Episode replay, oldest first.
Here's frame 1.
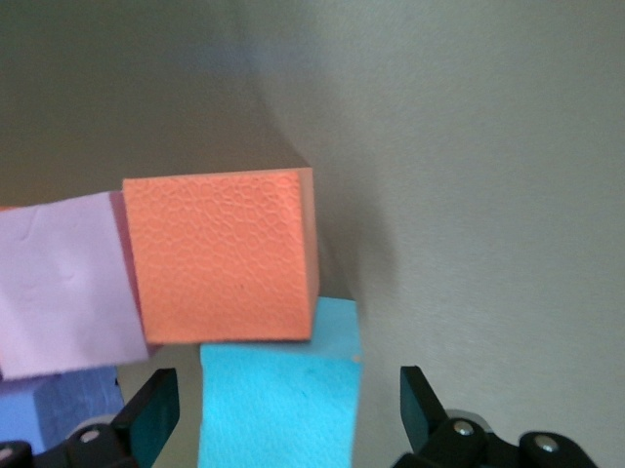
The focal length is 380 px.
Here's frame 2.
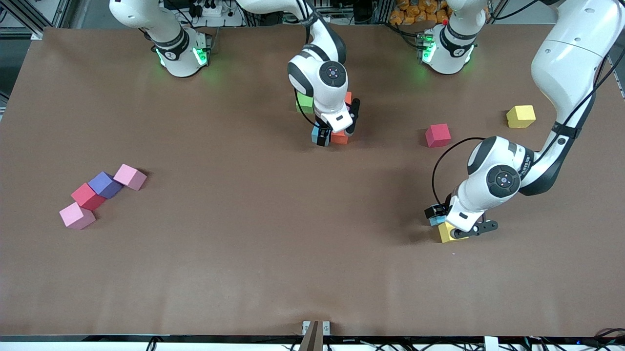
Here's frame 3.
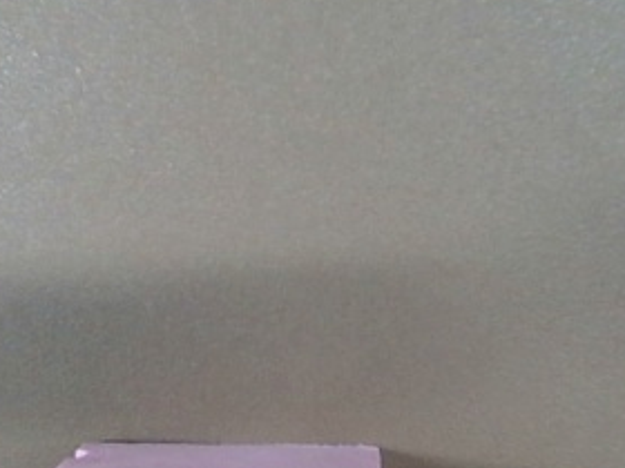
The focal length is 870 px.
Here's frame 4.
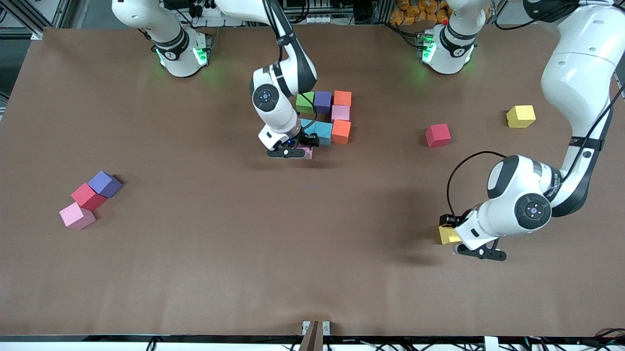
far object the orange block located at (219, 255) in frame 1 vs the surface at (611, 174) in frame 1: The surface at (611, 174) in frame 1.
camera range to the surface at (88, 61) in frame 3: 7 inches.
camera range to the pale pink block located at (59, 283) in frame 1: 5 inches.
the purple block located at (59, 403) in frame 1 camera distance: 6 inches.
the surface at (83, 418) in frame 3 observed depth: 7 inches.
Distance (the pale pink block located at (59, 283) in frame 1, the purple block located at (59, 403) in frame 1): 2 inches.
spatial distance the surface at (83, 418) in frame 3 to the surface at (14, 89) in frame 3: 3 inches.
